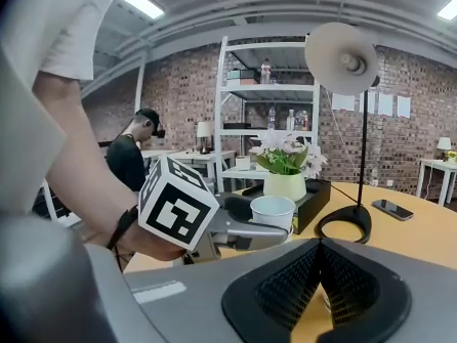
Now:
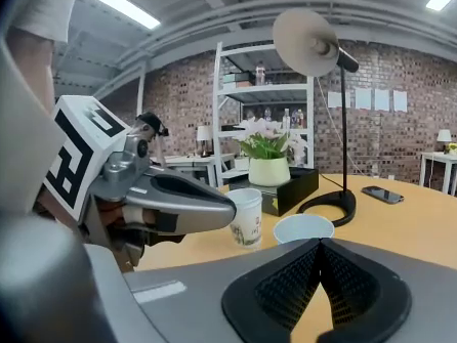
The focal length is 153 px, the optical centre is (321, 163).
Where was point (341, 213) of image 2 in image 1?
[359, 232]
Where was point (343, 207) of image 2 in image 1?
[359, 225]
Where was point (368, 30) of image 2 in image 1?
[376, 33]
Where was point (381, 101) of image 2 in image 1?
[385, 106]
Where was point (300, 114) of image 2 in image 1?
[305, 115]
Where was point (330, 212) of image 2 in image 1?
[347, 230]
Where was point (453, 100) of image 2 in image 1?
[455, 109]
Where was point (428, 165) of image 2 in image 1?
[427, 171]
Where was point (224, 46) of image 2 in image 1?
[229, 40]
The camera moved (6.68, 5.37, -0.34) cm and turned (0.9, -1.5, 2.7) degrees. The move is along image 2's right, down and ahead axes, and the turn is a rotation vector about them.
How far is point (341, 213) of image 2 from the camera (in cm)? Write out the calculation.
In image 1: (359, 232)
Lens distortion: small
Corrected for the turn = (359, 232) rotated by (-0.9, 1.5, -2.7) degrees = (367, 233)
Disparity in x = 367 - 341 = 26 px
Pixels from centre = 367 - 321 = 46 px
Depth = (focal length * move right - pixels from centre * move ahead) / disparity = (153 * 6.68 - 46 * (-0.34)) / 26 = (1022.04 - (-15.64)) / 26 = 1037.68 / 26 = 39.9 cm
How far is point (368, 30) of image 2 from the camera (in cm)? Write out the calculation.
In image 1: (376, 33)
Lens distortion: too large to triangulate
Depth ≈ 173.6 cm
